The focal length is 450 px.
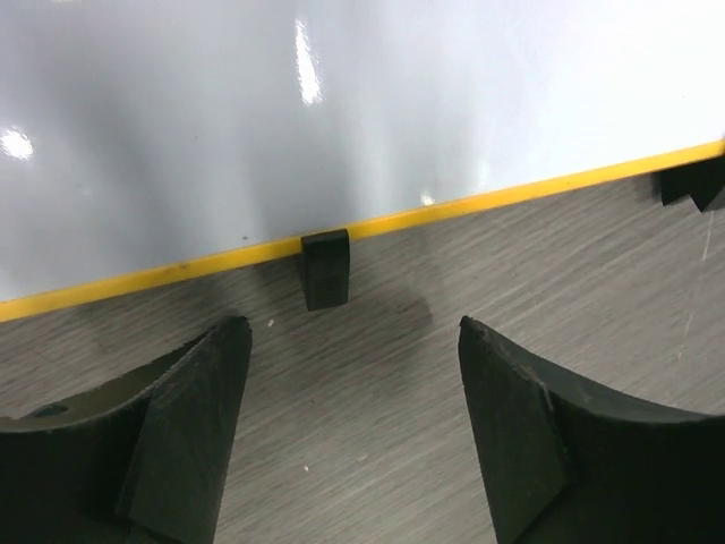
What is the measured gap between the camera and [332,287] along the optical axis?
133 mm

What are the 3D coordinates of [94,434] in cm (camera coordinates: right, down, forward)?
(-3.8, 2.2, 6.2)

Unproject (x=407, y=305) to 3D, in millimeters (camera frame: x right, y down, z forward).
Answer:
(16, 11, 165)

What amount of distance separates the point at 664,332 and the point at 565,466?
160 mm

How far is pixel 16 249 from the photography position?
107 millimetres

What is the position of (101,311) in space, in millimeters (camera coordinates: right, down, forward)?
(-85, 12, 142)

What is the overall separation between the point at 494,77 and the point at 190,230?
3.55 inches

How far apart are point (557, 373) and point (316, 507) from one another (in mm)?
117

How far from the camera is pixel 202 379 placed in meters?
0.10

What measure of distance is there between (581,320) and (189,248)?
0.15 metres

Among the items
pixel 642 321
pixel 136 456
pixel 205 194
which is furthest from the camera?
pixel 642 321

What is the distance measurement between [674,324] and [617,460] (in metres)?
0.17

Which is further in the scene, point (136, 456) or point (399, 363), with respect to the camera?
point (399, 363)

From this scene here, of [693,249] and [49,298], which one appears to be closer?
[49,298]

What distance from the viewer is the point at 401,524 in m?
0.18

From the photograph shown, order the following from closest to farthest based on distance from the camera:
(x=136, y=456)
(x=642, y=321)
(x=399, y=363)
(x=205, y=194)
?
(x=136, y=456) → (x=205, y=194) → (x=399, y=363) → (x=642, y=321)

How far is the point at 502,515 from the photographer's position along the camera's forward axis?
101mm

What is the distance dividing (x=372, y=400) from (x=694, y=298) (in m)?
0.15

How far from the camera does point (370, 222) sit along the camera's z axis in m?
0.13

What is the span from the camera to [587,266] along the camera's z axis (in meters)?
0.18

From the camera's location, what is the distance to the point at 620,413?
2.68 inches

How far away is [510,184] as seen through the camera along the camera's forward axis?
0.13 m

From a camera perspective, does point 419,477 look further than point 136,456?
Yes
